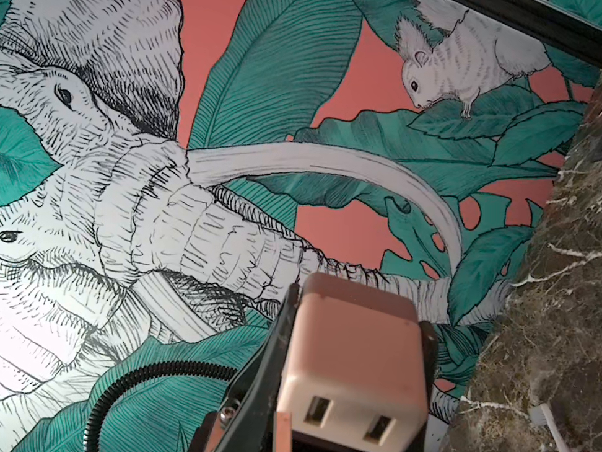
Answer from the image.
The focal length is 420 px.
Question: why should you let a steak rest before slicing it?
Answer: resting helps the meat hold onto its juices so less runs out when you cut it.

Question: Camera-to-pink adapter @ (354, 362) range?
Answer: Looks like 12.1 cm.

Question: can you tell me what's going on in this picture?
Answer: a gripper is holding a pale pinkish plug adapter with two slots in front of a coral and green illustration of an elephant, leaves and a small squirrel-like animal, next to a brown marble-looking surface.

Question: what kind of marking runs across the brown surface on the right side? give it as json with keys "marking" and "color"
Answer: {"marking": "veins", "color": "white"}

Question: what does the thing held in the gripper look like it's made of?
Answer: smooth hard plastic

